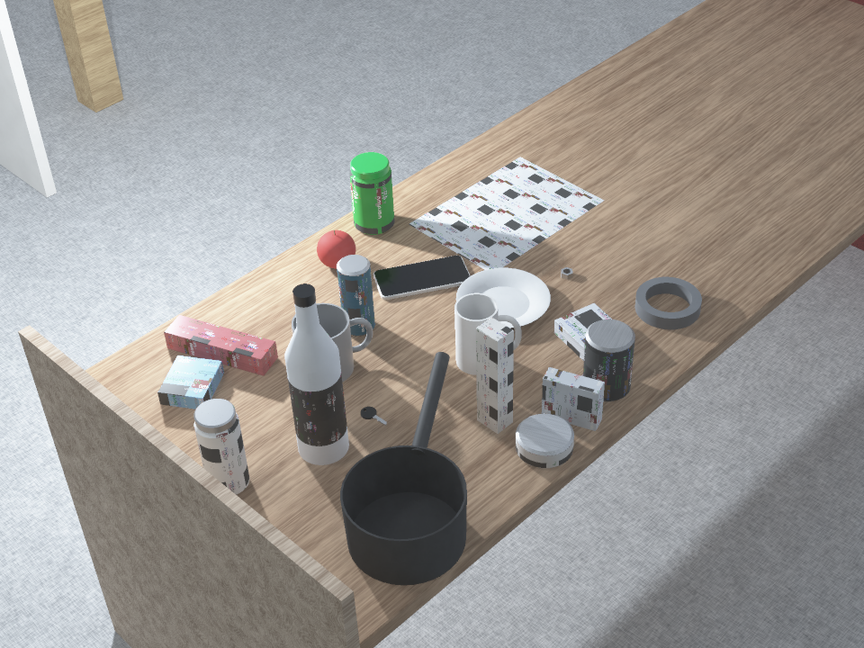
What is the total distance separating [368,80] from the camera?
3.957m

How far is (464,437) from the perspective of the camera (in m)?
1.935

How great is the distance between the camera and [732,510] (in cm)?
262.4

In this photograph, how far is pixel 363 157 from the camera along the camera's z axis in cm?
227.1

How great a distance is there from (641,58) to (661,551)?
103.4cm

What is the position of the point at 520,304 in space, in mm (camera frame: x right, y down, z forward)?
(148, -32, 2157)

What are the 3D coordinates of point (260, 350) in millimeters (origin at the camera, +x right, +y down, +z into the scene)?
(-271, 42, 2044)

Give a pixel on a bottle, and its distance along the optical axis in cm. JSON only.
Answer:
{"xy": [315, 385], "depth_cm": 179.8}

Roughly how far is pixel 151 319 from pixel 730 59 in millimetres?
1475

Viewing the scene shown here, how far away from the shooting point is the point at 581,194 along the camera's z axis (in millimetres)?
2394

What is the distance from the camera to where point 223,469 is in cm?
181.7

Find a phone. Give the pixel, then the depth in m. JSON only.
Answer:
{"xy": [420, 277], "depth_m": 2.213}

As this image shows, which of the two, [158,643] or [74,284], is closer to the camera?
[158,643]

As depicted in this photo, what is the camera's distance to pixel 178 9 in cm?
435.0

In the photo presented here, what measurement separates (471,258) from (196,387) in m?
0.547

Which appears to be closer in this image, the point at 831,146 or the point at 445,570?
the point at 445,570

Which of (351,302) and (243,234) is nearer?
(351,302)

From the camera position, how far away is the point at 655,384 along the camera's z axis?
2007 millimetres

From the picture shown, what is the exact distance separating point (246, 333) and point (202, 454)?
1.034 feet
